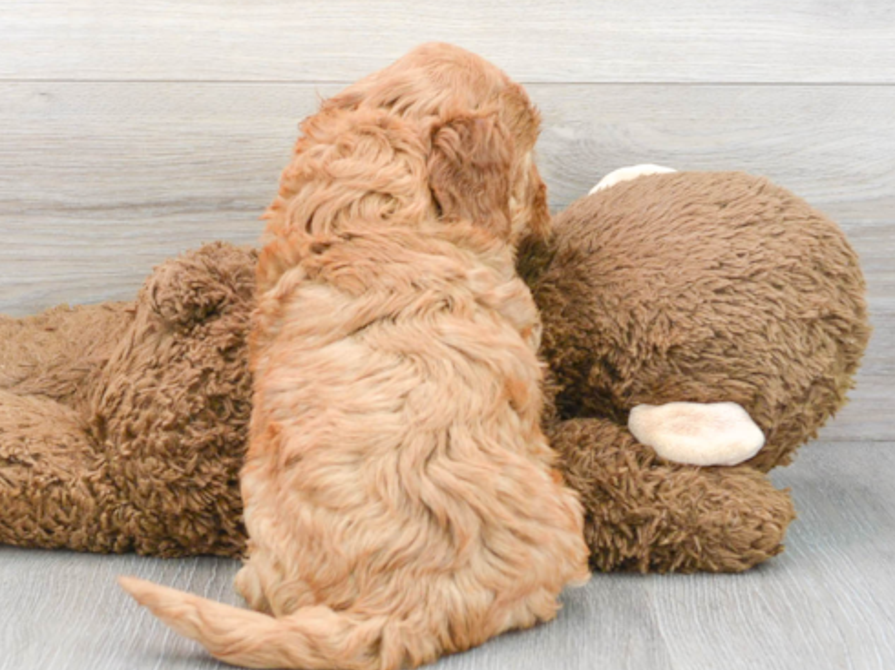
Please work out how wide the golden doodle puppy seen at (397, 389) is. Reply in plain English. The estimated width of the golden doodle puppy seen at (397, 389) is 12.1 centimeters.
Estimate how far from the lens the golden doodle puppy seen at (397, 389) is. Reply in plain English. In camera coordinates, the golden doodle puppy seen at (397, 389) has a depth of 87.2 centimeters.
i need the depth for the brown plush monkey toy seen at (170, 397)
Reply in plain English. In this image, the depth of the brown plush monkey toy seen at (170, 397) is roughly 96.2 centimeters.
